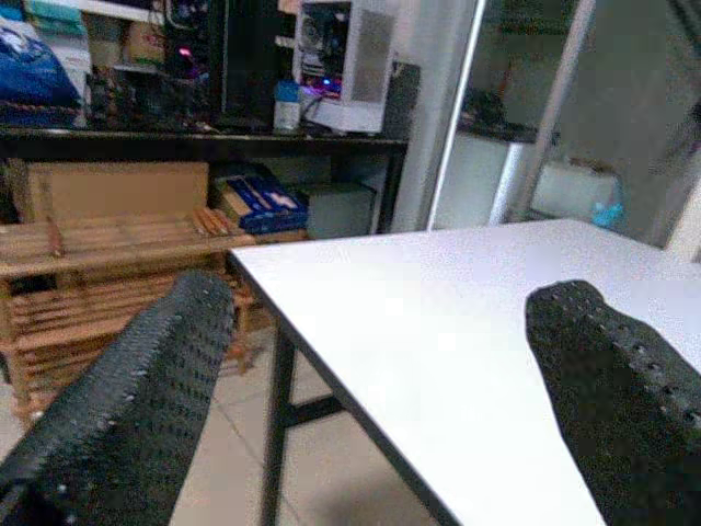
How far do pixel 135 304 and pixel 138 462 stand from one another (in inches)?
48.07

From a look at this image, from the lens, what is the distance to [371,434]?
0.323 metres

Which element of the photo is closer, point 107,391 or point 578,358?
point 107,391

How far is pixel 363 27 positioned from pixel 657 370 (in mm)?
1484

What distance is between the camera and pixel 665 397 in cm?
6.2

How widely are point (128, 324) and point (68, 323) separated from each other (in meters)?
1.149

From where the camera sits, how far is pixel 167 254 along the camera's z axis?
3.393 ft

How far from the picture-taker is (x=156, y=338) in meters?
0.070

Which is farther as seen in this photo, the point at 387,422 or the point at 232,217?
the point at 232,217

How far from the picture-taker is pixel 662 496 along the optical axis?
0.063 metres

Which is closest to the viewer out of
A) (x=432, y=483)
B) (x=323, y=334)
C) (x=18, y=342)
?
(x=432, y=483)

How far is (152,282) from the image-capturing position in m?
1.226

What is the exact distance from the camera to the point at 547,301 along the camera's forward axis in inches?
3.66

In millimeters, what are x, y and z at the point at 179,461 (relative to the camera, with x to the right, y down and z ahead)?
(-29, 35, 75)

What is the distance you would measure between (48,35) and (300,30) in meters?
0.773

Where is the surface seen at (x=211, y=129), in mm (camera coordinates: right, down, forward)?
(-395, -363, 1263)

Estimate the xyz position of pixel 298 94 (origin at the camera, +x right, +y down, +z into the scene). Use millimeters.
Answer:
(-171, -532, 1452)

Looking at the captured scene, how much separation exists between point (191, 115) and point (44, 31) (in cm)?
50.6

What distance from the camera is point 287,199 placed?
4.728ft

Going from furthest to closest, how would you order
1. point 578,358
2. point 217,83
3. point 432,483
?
1. point 217,83
2. point 432,483
3. point 578,358

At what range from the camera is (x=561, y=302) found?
89mm

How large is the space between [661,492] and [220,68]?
1.310 m
